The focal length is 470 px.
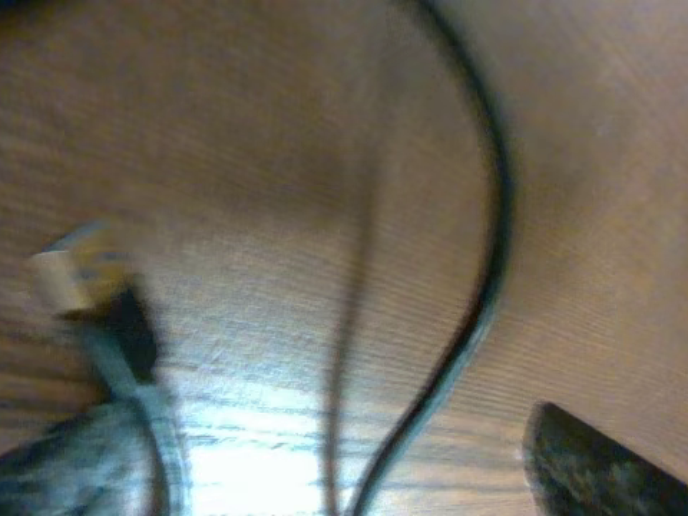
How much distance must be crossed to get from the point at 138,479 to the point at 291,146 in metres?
0.083

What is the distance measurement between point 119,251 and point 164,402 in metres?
0.035

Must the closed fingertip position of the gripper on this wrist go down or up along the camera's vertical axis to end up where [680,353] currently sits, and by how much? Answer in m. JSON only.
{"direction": "down", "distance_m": 0.024}

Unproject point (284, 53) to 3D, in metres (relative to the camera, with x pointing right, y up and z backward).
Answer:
(-0.013, 0.046, -0.105)

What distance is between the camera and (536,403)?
19.4 cm

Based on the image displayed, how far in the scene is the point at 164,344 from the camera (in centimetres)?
10.1

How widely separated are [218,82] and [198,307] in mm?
49

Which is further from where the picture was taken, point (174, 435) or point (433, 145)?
point (433, 145)

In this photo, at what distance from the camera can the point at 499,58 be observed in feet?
0.478

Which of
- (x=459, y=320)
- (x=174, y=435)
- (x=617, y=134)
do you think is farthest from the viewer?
(x=617, y=134)

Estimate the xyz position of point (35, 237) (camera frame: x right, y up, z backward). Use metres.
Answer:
(-0.056, 0.004, -0.084)

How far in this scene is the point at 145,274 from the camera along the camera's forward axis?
9.6 cm

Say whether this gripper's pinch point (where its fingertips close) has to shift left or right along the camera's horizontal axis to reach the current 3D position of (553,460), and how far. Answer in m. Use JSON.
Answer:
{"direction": "right", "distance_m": 0.041}

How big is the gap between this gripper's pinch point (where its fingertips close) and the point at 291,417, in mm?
32

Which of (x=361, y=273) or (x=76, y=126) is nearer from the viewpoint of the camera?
(x=76, y=126)

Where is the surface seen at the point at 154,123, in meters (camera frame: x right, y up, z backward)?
(-0.038, 0.027, -0.092)

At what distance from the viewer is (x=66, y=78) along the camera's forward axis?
0.083 m

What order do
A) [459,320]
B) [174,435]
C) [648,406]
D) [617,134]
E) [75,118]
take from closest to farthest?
[75,118] → [174,435] → [459,320] → [617,134] → [648,406]

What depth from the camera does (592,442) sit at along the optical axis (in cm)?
7.7

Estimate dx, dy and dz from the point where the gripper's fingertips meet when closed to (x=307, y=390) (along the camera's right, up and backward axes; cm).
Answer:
(-0.8, -0.2, -3.0)

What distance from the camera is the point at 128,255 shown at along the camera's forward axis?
9.4 centimetres

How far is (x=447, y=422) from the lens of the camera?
16.1cm

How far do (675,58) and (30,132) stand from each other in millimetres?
255

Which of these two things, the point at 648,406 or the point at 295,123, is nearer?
the point at 295,123

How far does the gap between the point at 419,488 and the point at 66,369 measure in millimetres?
120

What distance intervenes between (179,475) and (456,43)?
13.6 cm

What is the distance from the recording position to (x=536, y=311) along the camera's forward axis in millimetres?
182
